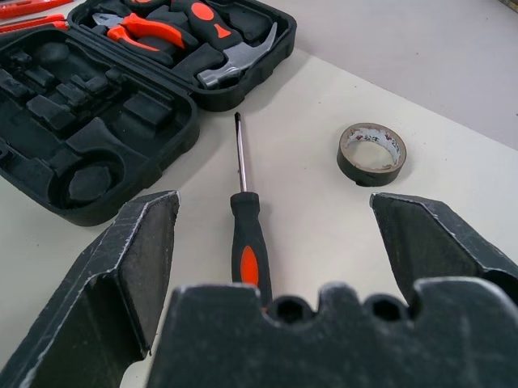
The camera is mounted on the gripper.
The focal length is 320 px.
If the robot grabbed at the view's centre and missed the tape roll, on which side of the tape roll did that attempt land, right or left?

left

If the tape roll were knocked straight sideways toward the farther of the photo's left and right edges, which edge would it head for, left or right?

left

